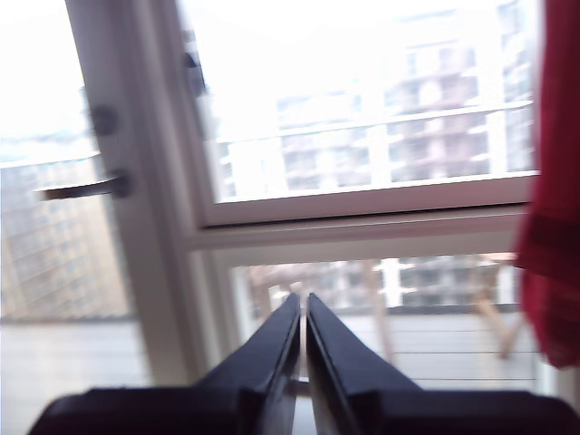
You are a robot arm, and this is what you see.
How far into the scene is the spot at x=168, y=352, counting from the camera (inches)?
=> It's 31.9 in away.
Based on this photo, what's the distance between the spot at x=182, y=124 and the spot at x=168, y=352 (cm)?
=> roughly 44.0 cm
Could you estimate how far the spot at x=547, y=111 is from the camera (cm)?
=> Approximately 35.3 cm.
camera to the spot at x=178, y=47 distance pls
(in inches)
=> It's about 27.8 in away.
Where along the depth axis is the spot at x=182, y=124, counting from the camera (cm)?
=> Close to 74.2 cm.
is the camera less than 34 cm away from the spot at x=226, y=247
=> no
